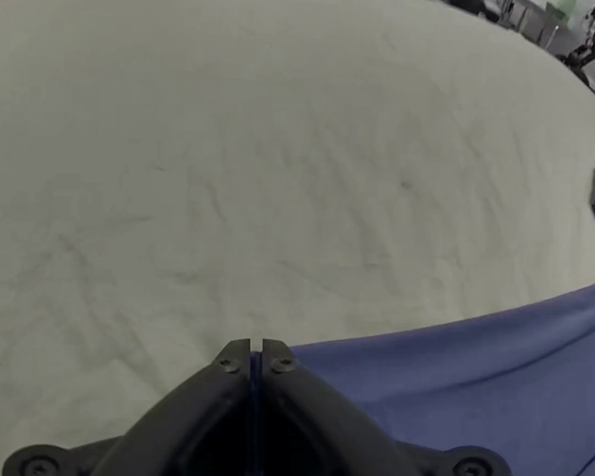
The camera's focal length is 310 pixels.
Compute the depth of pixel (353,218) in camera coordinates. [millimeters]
about 203mm
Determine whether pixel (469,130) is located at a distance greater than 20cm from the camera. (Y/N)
Y
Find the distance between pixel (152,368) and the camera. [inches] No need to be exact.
about 5in
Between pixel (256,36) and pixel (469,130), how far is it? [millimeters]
about 275mm
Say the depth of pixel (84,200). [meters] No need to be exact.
about 0.17m
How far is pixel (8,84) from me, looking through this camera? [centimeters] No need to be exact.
about 21cm
